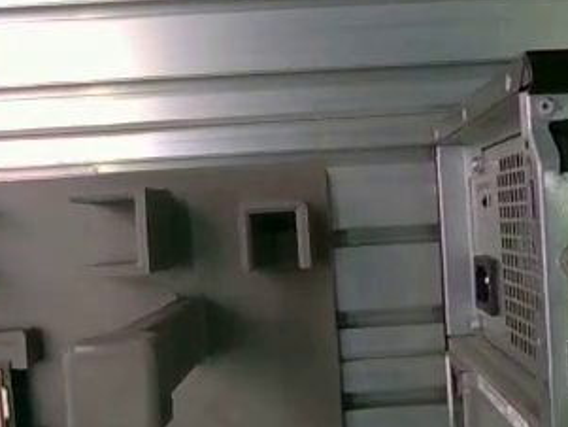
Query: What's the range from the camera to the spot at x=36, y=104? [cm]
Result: 37.7 cm
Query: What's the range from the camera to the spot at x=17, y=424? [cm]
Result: 36.2 cm
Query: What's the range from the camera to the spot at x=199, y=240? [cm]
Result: 36.6 cm
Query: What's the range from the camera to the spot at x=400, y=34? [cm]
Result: 36.8 cm
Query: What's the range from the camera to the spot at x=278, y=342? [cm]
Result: 36.4 cm
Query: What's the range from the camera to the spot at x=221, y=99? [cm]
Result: 37.2 cm
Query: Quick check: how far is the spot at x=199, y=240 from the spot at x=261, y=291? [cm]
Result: 3.9 cm
